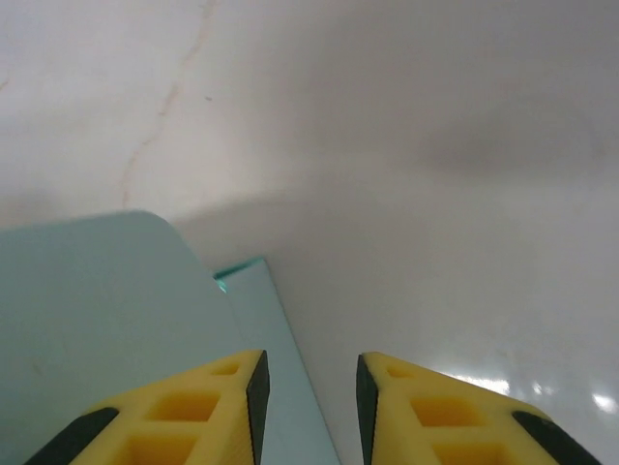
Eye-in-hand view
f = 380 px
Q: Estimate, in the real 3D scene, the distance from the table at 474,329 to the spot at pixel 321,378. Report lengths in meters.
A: Somewhere around 0.076m.
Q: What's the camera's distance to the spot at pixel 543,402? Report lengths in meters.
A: Estimated at 0.151m.
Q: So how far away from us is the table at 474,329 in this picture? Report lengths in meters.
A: It's about 0.155m away.
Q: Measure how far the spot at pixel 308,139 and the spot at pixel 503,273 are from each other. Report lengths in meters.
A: I'd say 0.096m.
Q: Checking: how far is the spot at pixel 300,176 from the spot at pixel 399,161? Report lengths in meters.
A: About 0.044m.
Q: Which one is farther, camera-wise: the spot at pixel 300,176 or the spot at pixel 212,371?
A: the spot at pixel 300,176
